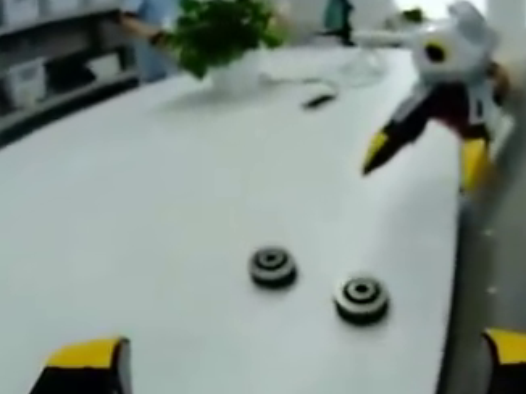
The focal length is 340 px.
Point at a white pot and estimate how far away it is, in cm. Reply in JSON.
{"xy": [237, 78], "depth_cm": 91.5}
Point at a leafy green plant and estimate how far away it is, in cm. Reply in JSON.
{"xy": [217, 29], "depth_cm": 82.4}
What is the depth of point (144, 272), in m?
0.31
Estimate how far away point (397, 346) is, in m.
0.23
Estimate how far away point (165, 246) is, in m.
0.35
